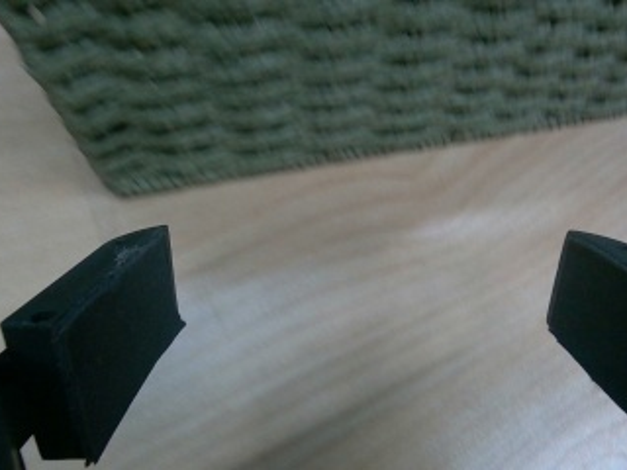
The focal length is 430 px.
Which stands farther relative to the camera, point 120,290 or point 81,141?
point 81,141

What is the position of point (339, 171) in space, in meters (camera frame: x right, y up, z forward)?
(0.011, 0.027, 0.179)

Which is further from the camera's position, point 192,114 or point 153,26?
point 192,114

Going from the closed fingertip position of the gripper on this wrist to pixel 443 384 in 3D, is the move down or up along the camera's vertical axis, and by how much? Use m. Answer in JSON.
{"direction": "down", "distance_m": 0.041}

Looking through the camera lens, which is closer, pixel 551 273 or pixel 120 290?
pixel 120 290

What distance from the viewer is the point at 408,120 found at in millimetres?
170

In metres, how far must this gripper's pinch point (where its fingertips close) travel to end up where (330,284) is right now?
0.042

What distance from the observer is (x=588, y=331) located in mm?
83

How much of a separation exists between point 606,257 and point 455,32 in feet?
0.317

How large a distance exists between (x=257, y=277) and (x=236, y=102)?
0.202 feet

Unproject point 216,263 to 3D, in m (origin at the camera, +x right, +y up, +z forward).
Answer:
(-0.036, -0.010, 0.157)

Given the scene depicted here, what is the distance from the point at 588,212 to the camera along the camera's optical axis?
0.555 ft

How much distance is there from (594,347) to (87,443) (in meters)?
0.092

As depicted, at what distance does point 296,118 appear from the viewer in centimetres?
15.8

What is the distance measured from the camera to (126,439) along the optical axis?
128mm

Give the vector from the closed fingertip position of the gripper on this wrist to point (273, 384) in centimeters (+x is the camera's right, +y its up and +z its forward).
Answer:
(-2.5, -4.0, 2.2)

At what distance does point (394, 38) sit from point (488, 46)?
0.037 metres

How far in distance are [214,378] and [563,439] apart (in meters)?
0.110

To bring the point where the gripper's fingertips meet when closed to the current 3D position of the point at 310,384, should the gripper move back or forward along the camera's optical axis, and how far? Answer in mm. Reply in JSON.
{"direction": "forward", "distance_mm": 22}

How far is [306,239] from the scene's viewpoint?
163mm

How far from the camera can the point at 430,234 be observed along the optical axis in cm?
16.4

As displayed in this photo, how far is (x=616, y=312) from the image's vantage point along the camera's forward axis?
7.6 cm

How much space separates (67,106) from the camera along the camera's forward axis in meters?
0.135

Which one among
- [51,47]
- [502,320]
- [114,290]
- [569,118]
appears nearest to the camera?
[114,290]

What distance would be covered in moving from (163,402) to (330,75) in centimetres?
12.0

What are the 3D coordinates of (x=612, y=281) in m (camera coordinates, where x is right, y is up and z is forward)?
(0.055, -0.008, 0.076)

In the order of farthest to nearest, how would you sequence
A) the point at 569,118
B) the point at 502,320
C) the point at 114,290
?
the point at 569,118
the point at 502,320
the point at 114,290
